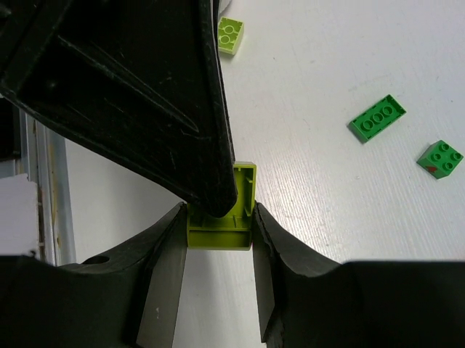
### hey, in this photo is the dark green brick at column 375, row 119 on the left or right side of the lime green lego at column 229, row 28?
right

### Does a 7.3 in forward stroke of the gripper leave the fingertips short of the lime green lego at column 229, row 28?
yes

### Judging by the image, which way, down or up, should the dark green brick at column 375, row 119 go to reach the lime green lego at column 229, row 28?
up

